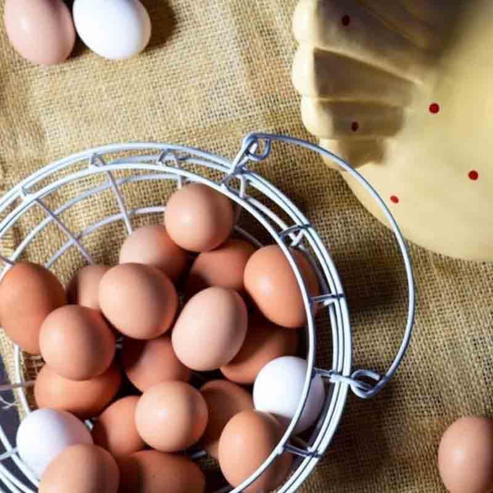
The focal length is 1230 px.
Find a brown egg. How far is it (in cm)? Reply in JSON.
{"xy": [77, 392], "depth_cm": 82.4}
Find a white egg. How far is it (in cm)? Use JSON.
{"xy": [48, 437], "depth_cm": 80.1}
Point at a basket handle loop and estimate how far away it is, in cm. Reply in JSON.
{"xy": [357, 374], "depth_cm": 79.0}
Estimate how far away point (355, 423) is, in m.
0.883
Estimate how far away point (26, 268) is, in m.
0.823
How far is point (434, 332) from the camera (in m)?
0.893
